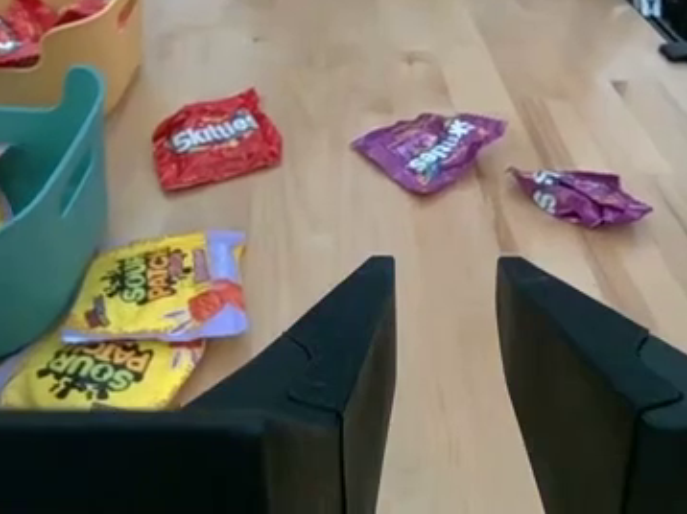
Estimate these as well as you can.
Q1. If a background remover erased everything farther away than the nearer of the yellow candy packet at [119, 373] and the purple packet at [423, 150], would the yellow candy packet at [119, 373] be erased?
A1. no

Q2. Would an on-camera flash light the purple packet at [423, 150] more strongly than the yellow candy packet at [119, 373]?
A2. no

Q3. Which way does the yellow candy packet at [119, 373] slide in the picture if it's pulled away from the purple packet at [423, 150], left or right?
A3. left

